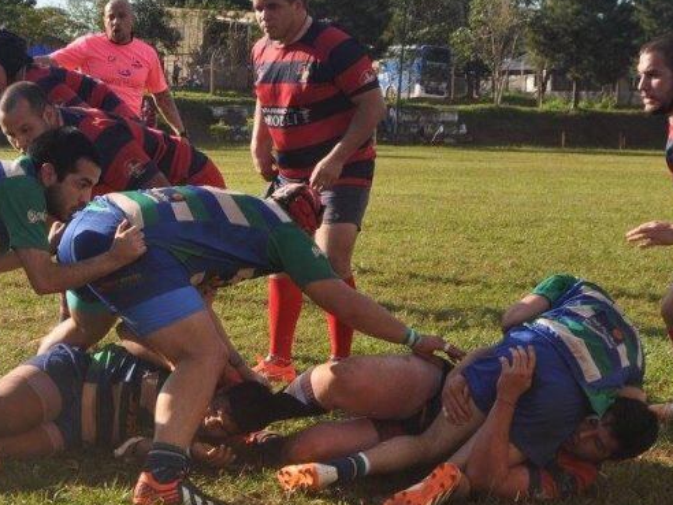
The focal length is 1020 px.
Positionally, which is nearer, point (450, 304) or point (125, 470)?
point (125, 470)

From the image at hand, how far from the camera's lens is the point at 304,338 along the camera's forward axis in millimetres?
6252

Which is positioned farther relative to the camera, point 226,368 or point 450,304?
point 450,304

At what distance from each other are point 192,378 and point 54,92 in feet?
8.57

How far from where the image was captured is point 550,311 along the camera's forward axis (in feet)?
13.6

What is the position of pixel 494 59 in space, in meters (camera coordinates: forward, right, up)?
(51.67, 7.82, 9.58)

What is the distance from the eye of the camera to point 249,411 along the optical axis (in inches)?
162

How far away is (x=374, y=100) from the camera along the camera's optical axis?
5457 millimetres

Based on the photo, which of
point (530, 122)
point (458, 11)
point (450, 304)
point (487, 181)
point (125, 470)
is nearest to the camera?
point (125, 470)

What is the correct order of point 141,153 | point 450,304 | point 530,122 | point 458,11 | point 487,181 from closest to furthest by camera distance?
point 141,153 < point 450,304 < point 487,181 < point 530,122 < point 458,11

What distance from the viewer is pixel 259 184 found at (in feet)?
59.4

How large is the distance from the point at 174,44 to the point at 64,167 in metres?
46.9

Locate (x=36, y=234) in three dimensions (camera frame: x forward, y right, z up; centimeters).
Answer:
(374, -112, 7)

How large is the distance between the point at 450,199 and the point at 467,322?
30.5ft

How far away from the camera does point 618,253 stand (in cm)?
1029

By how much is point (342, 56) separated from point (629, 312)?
125 inches

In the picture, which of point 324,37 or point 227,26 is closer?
point 324,37

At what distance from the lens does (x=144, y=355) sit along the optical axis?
13.7 ft

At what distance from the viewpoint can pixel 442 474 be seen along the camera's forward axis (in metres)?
3.55

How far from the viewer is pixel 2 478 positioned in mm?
3712

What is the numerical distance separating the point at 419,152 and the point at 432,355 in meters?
32.1

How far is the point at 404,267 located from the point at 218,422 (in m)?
5.07

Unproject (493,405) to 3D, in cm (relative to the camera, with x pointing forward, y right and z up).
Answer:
(382, 58, -57)
